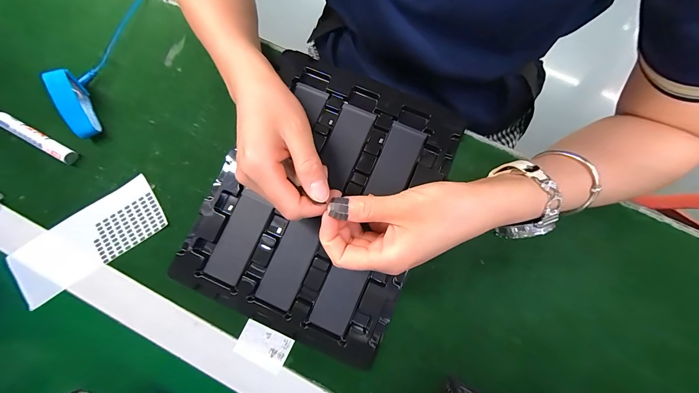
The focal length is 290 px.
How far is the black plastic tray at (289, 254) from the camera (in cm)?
30.5
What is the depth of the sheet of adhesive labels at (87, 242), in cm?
30.8
